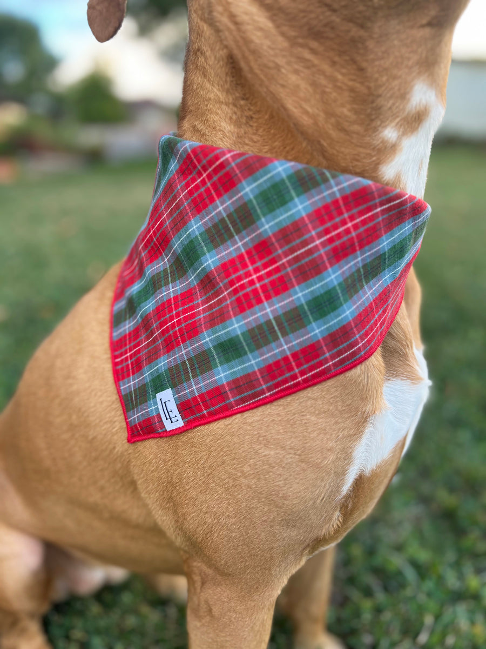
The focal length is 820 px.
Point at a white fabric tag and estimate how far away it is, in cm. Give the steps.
Pixel: (168, 410)
Endpoints: (162, 391), (174, 428)
Apparent span = sqrt((174 - 162)^2 + (428 - 391)^2) = 39 px
Physical span: about 2.7 cm
Distance = focal length * physical span / apparent span = 820 * 2.7 / 39 = 56.8 cm
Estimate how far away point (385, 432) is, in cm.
56.8
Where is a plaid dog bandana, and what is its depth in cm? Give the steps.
Pixel: (254, 283)
Endpoints: (114, 374), (396, 190)
Apparent span = sqrt((396 - 114)^2 + (374 - 190)^2) = 337 px
Physical span: about 22.0 cm
Distance = focal length * physical span / apparent span = 820 * 22.0 / 337 = 53.5 cm
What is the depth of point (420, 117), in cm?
53.2
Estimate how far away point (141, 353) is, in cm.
58.7
